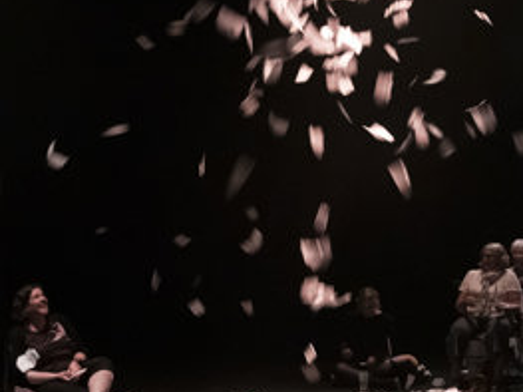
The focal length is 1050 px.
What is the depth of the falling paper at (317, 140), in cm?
1018.0
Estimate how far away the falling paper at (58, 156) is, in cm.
925.0
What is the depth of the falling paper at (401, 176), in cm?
1053.9
